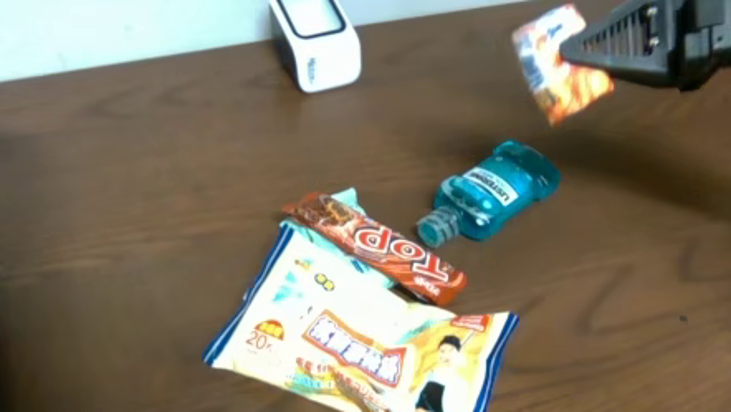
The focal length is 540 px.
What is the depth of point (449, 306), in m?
0.50
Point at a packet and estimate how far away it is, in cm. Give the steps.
Position in the image: (366, 240)
Edges: (303, 200), (457, 293)
Span in pixels = sqrt((457 - 303)^2 + (293 - 200)^2) = 180 px
Physical span: about 16.7 cm
Distance = focal length * physical span / span in pixels = 540 * 16.7 / 180 = 50.1 cm
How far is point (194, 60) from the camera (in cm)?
72.2
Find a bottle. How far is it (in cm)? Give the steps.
Position in the image: (513, 179)
Edges: (468, 171), (502, 224)
Span in pixels = sqrt((502 - 468)^2 + (224 - 171)^2) = 63 px
Physical span: about 6.6 cm
Distance = focal length * physical span / span in pixels = 540 * 6.6 / 63 = 56.6 cm
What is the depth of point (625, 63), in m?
0.38
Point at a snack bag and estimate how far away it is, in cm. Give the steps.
Position in the image: (384, 358)
Edges: (254, 286), (487, 403)
Span in pixels = sqrt((487 - 254)^2 + (403 - 286)^2) = 261 px
Physical span: about 20.6 cm
Distance = focal length * physical span / span in pixels = 540 * 20.6 / 261 = 42.6 cm
